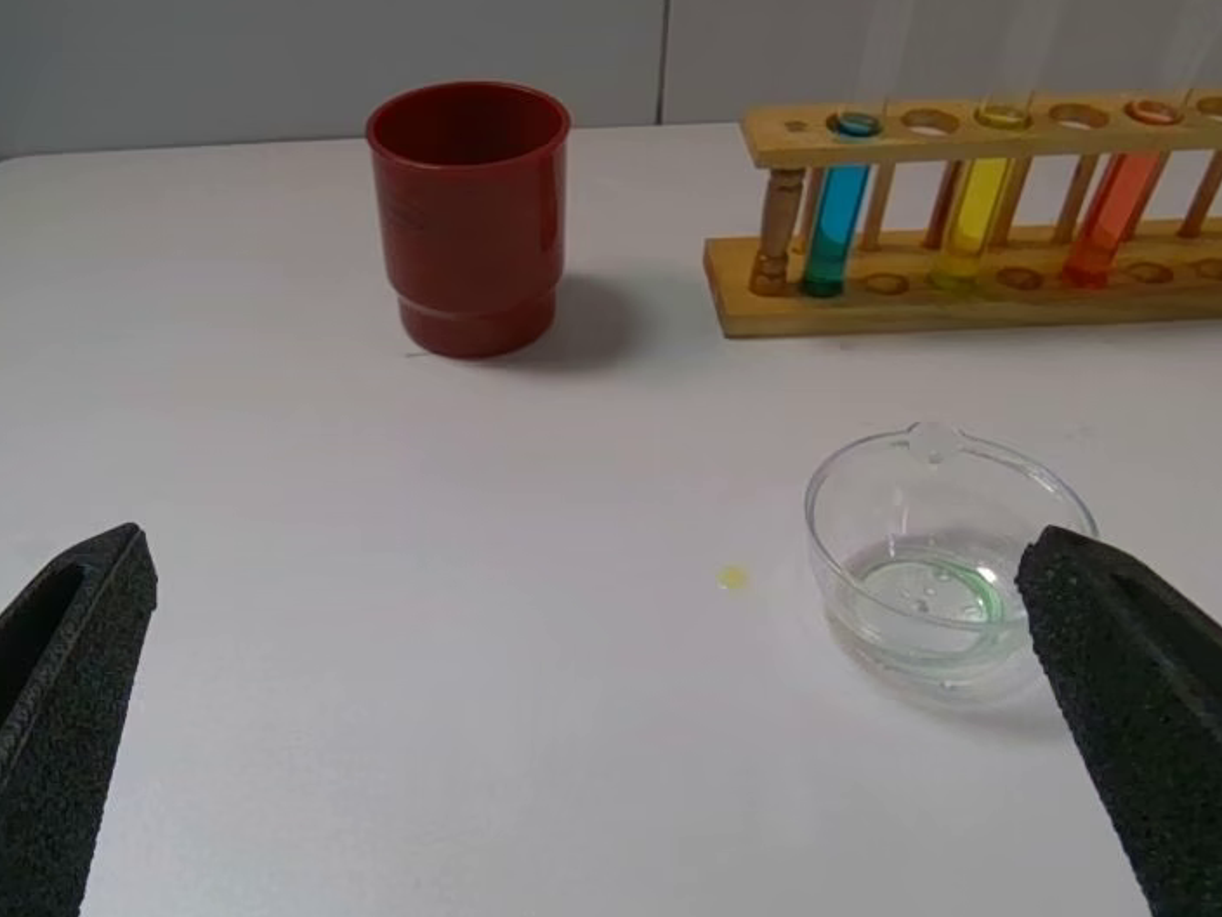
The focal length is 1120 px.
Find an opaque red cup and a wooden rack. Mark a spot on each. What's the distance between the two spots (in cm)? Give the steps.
Opaque red cup: pixel (473, 136), depth ≈ 48.4 cm
Wooden rack: pixel (1189, 257), depth ≈ 49.6 cm
Offset across the image ≈ 32.4 cm
Depth offset = 49.6 − 48.4 = 1.2 cm
Distance = √(offset across the image² + depth offset²) = √(32.4² + 1.2²) = 32.4 cm
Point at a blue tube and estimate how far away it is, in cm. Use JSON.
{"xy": [849, 179], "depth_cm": 44.9}
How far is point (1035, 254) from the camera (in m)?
0.503
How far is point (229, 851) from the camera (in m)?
0.324
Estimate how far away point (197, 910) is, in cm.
31.2
